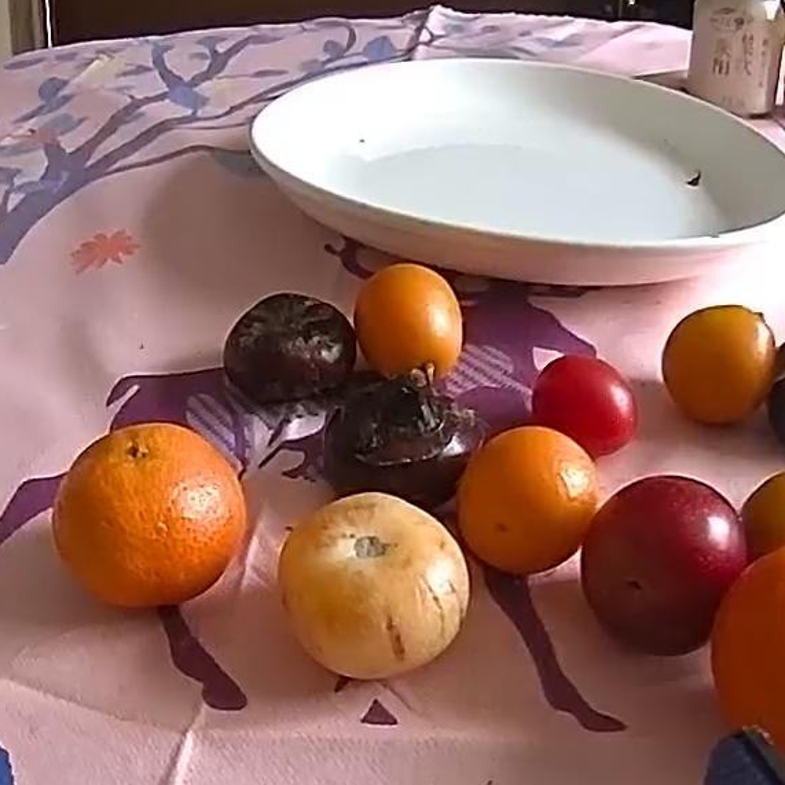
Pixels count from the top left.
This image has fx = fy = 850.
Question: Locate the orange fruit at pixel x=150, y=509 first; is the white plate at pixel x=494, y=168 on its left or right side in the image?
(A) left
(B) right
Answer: (B) right

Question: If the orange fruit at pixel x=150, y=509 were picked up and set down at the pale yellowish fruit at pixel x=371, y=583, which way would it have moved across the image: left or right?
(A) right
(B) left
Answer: (A) right

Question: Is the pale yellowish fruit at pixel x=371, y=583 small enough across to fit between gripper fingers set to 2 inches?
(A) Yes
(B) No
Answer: (A) Yes

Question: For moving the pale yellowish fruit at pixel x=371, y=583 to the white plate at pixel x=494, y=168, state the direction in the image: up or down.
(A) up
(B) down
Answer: (A) up

